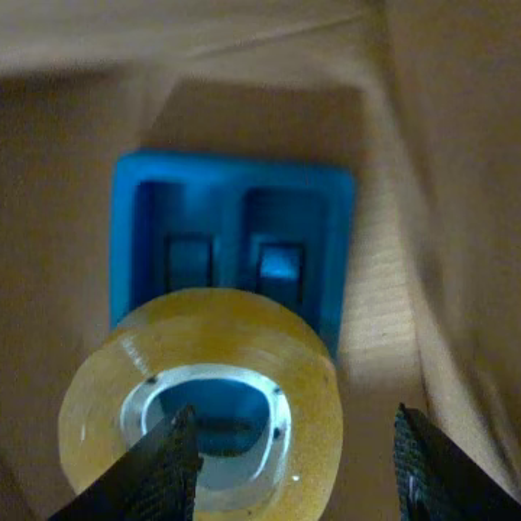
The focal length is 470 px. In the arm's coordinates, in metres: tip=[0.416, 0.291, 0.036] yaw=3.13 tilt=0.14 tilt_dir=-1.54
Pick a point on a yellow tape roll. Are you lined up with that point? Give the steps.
Yellow tape roll: at (197, 326)
Going straight down, the gripper lands at: (297, 415)
Gap right in the image ≈ -0.021 m
Gap up in the image ≈ 0.019 m
Image right, in the arm's axes = (cos(yaw), sin(yaw)) = (cos(3.13), sin(3.13)) = (-1.000, 0.012)
Image up, in the arm's axes = (-sin(yaw), cos(yaw)) = (-0.012, -1.000)
Move = gap right × image right + gap up × image up = -0.021 × (-1.000, 0.012) + 0.019 × (-0.012, -1.000) = (0.021, -0.019) m
Goal = tip + move = (0.416, 0.291) + (0.021, -0.019) = (0.437, 0.272) m
Length of the move = √(0.021² + (-0.019)²) = 0.028 m
Lined up (within 0.02 m)? 0.028 ≥ 0.02, so no
